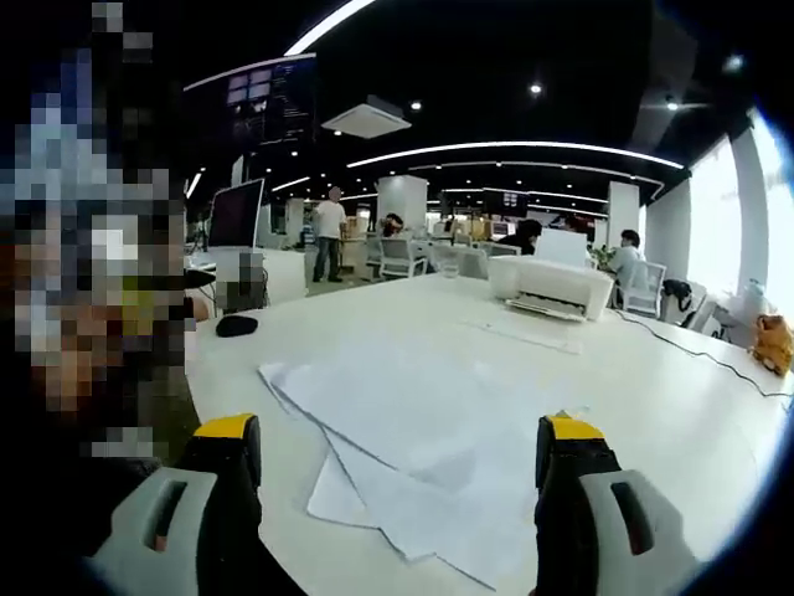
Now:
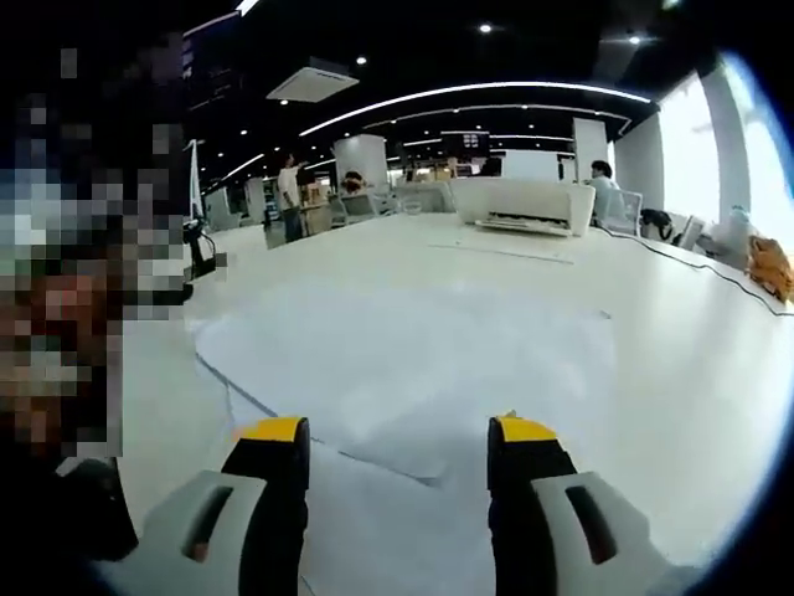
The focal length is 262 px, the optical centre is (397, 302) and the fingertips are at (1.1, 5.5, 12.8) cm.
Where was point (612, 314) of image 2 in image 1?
[613, 405]
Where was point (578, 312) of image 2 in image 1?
[585, 400]
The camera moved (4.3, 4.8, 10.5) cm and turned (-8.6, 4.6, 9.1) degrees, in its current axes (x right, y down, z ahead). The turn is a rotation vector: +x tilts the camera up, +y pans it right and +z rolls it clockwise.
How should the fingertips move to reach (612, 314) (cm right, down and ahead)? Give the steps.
Same point in image 1: (613, 405)
Lens distortion: too large to triangulate
Depth by eye ~ 20.8 cm
Right of the camera ~ 22.7 cm
Down from the camera ~ 1.3 cm
From the fingertips = (right, down, depth) - fingertips = (22.7, 1.3, 20.8) - (1.1, 5.5, 12.8) = (21.6, -4.2, 8.0) cm
If I closed now, would that point be between the fingertips? no
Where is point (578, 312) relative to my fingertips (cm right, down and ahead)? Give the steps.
Same point in image 1: (585, 400)
Lens distortion: too large to triangulate
Depth by eye ~ 22.2 cm
Right of the camera ~ 18.6 cm
Down from the camera ~ 1.0 cm
From the fingertips = (right, down, depth) - fingertips = (18.6, 1.0, 22.2) - (1.1, 5.5, 12.8) = (17.5, -4.5, 9.4) cm
If I closed now, would that point be between the fingertips? no
